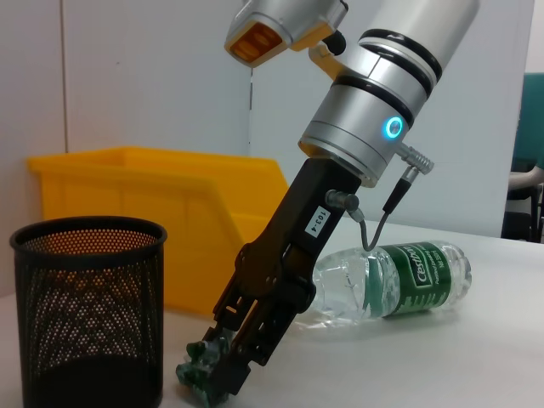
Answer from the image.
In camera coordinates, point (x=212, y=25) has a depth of 72.1 centimeters.
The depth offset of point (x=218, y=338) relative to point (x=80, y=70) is -18.5 centimeters.
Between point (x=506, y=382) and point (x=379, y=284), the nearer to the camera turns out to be point (x=506, y=382).
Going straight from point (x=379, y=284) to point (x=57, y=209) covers 29.0 centimeters.
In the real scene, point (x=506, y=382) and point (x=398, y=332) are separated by 9.0 centimeters, point to point.
